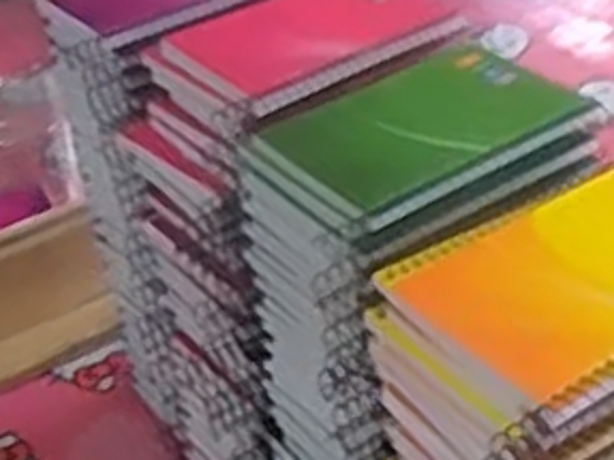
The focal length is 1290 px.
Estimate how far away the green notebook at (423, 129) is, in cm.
56.7
